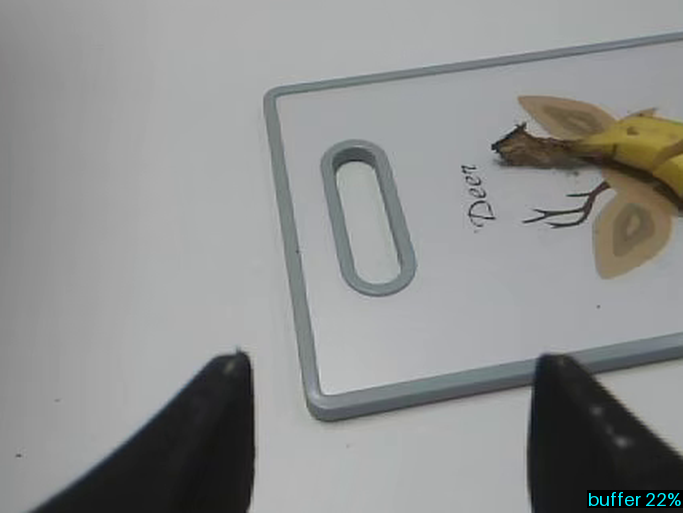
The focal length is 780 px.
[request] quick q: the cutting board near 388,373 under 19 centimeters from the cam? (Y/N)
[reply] N.
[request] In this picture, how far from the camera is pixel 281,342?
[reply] 38.7 centimeters.
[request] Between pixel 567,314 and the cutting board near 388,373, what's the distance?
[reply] 9.5 centimeters.
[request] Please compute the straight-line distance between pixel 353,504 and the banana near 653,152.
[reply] 24.3 centimeters.
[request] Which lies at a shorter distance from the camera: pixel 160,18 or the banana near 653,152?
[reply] The banana near 653,152.
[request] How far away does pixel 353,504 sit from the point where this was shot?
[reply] 34.1 centimeters.
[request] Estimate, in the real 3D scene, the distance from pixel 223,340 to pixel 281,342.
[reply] 2.8 centimeters.
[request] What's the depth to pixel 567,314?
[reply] 38.7 centimeters.
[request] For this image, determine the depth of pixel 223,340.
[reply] 38.9 centimeters.
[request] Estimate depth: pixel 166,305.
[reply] 40.3 centimeters.
